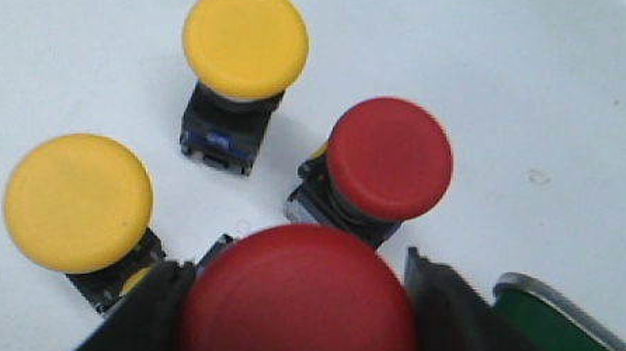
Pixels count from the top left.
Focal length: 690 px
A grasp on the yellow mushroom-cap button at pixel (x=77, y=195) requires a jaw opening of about 1.5 inches.
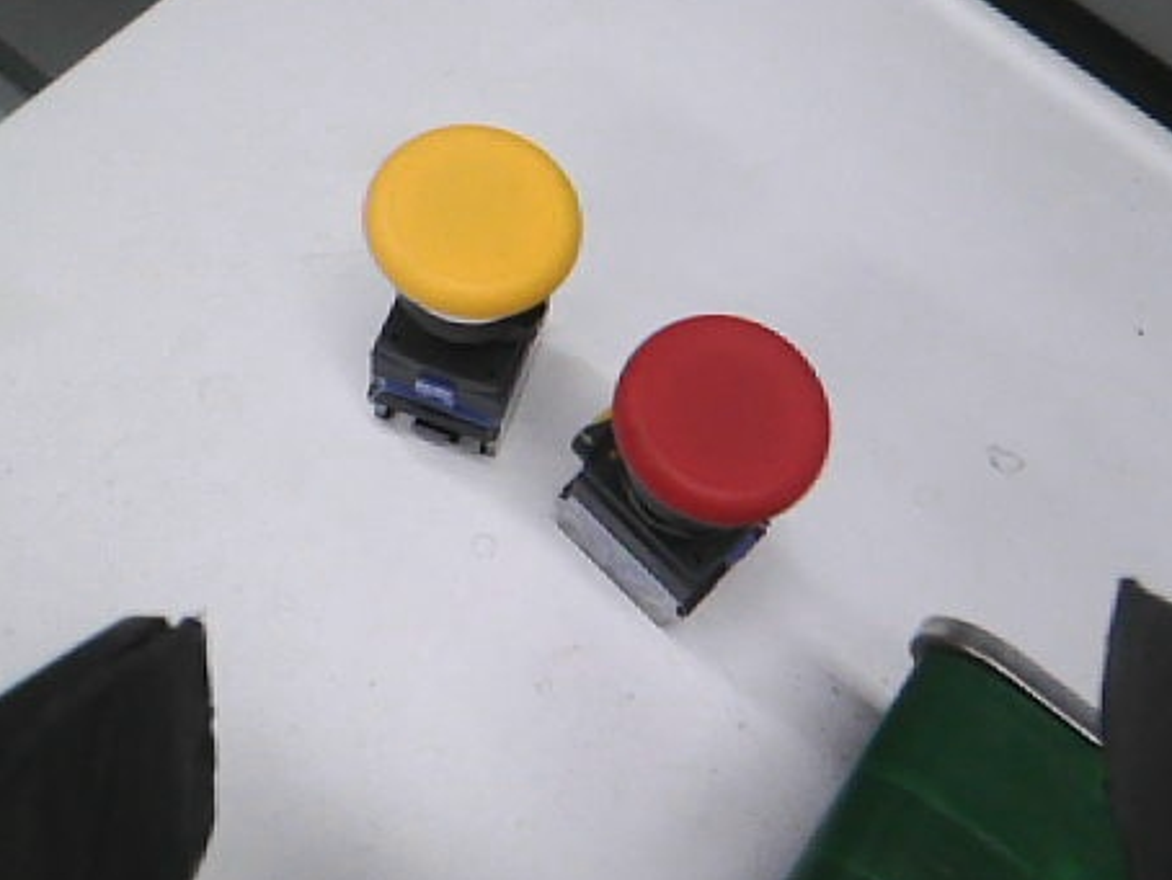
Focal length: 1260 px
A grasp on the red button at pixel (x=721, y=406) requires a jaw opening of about 1.5 inches.
